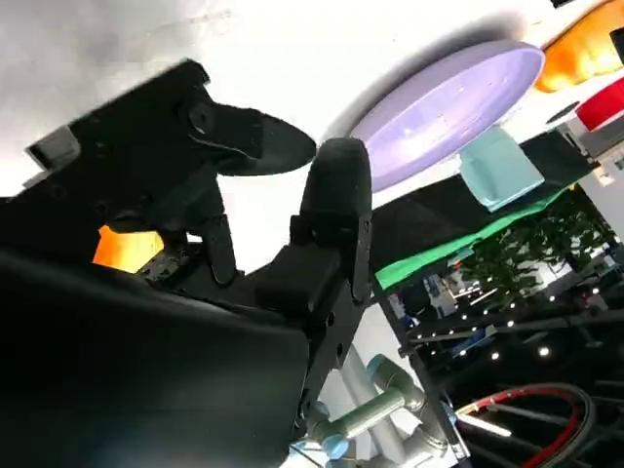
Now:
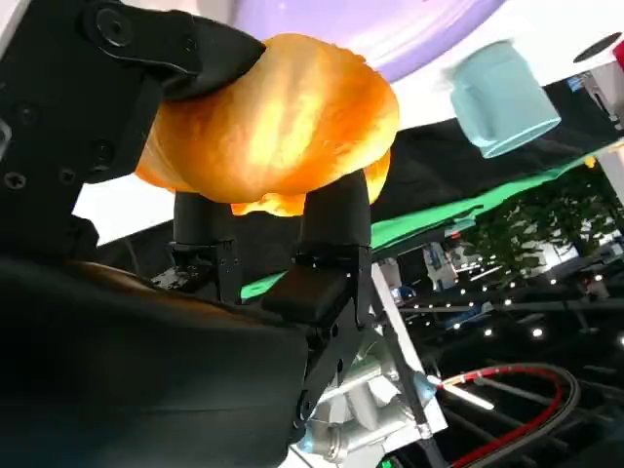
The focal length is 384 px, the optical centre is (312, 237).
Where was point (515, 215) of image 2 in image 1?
[507, 238]
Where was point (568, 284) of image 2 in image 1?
[567, 299]
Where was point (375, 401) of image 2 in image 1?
[399, 433]
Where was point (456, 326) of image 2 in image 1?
[462, 352]
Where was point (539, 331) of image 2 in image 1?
[546, 350]
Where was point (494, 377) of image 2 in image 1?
[507, 402]
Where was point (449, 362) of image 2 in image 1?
[460, 390]
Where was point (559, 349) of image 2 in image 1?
[567, 366]
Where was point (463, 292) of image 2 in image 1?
[465, 317]
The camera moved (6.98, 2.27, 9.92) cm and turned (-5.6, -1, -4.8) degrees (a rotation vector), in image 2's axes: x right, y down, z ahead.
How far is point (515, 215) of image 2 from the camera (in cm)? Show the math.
Match in image 1: (507, 238)
Lens distortion: small
With the camera's turn undone = (507, 238) rotated by (5.6, 1, 4.8) degrees = (517, 217)
Parallax in x = 517 − 515 = 2 px, too small to triangulate
Estimated depth ≈ 399.8 cm
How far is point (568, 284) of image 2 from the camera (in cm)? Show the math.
Match in image 1: (567, 299)
Lens distortion: small
With the camera's turn undone = (567, 299) rotated by (5.6, 1, 4.8) degrees = (569, 283)
Parallax in x = 569 − 568 = 1 px, too small to triangulate
Estimated depth ≈ 411.9 cm
